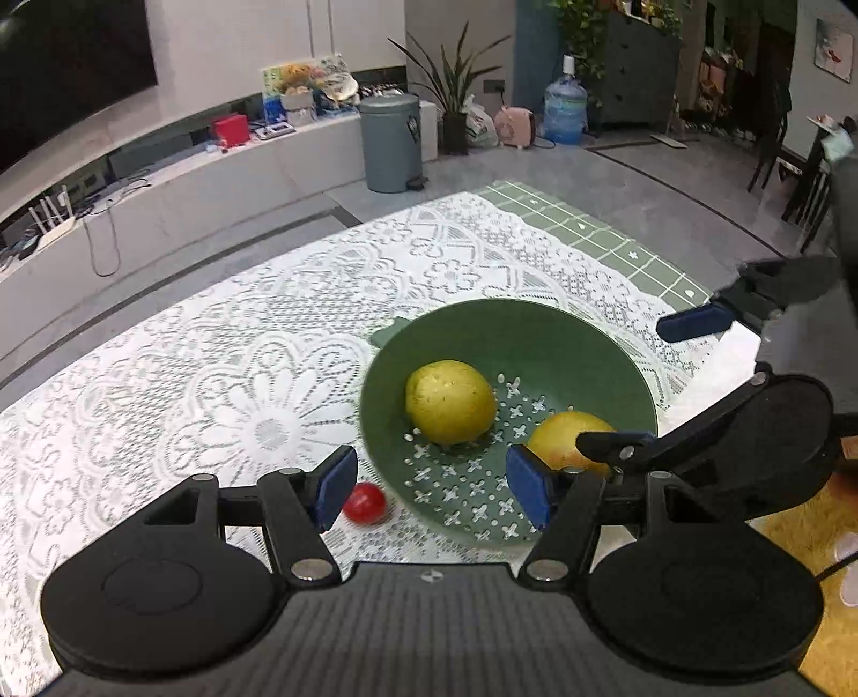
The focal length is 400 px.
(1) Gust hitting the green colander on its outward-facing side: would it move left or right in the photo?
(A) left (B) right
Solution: A
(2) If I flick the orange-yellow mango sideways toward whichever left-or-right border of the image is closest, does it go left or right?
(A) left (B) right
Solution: B
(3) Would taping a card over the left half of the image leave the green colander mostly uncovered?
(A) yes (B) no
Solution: A
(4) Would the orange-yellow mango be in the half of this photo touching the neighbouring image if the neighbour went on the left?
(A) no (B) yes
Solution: A
